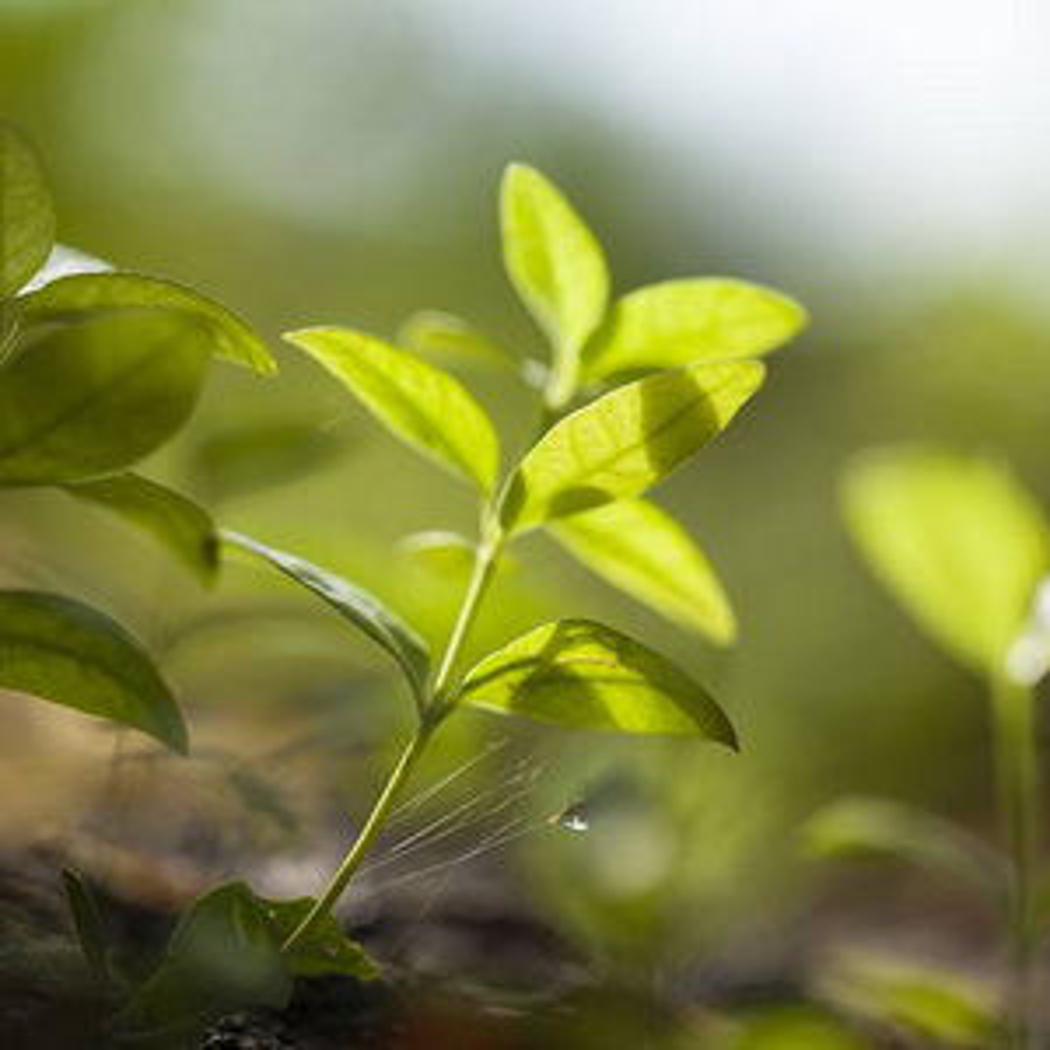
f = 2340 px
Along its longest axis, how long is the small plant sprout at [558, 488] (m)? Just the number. 0.101
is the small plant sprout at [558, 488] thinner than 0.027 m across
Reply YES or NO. NO
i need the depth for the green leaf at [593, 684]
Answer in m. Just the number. 0.283
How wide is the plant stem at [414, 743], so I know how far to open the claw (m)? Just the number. 0.002
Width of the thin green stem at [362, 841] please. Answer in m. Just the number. 0.002
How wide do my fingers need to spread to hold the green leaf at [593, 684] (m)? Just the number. 0.012
